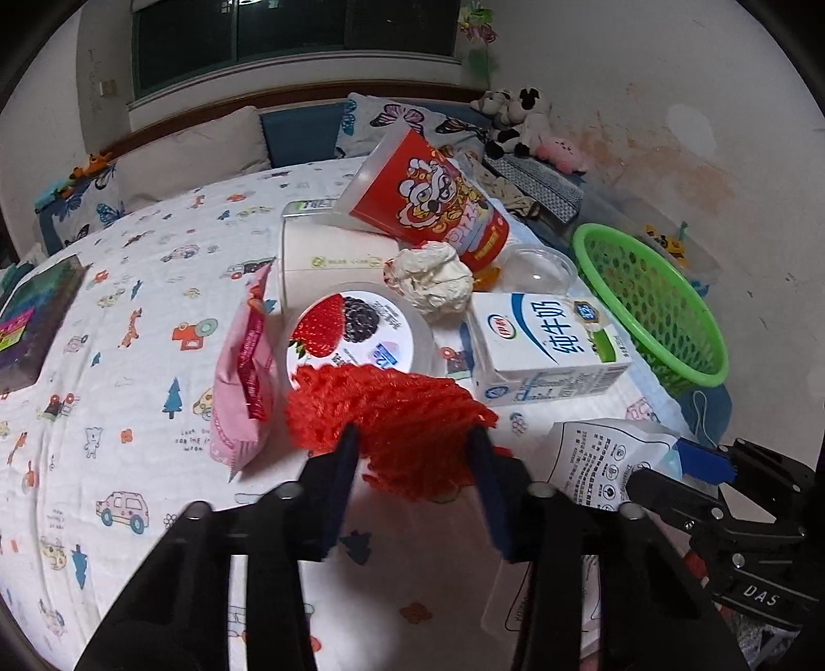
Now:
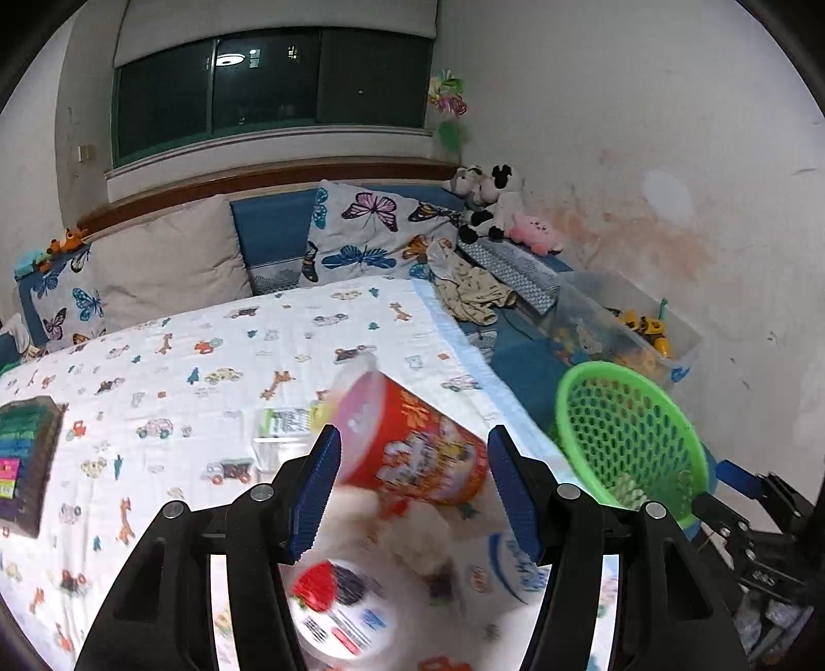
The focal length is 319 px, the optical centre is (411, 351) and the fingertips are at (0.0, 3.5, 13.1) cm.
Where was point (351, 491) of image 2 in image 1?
[371, 240]
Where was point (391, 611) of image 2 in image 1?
[406, 345]
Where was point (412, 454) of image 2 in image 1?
[433, 177]
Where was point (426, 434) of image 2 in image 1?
[445, 166]
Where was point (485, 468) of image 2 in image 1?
[504, 228]
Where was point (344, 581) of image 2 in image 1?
[353, 313]
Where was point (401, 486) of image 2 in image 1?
[423, 214]
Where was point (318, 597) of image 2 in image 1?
[321, 337]
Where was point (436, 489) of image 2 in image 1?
[457, 229]
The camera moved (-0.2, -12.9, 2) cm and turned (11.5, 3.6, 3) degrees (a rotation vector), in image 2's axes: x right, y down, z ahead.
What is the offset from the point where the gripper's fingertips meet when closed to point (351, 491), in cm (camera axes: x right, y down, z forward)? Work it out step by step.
In image 1: (371, 240)
Lens distortion: too large to triangulate
Estimated depth ≈ 20.2 cm
Right of the camera ≈ -4.1 cm
Down from the camera ≈ 9.7 cm
From the fingertips = (right, down, depth) - fingertips = (-4.1, 9.7, 20.2) - (0.0, 3.5, 13.1) = (-4.1, 6.2, 7.1) cm
Between the fingers? no
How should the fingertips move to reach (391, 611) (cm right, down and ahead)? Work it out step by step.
In image 1: (406, 345)
Lens distortion: too large to triangulate
Estimated depth ≈ 14.5 cm
Right of the camera ≈ -1.2 cm
Down from the camera ≈ 15.8 cm
From the fingertips = (right, down, depth) - fingertips = (-1.2, 15.8, 14.5) - (0.0, 3.5, 13.1) = (-1.2, 12.3, 1.4) cm
Between the fingers? no
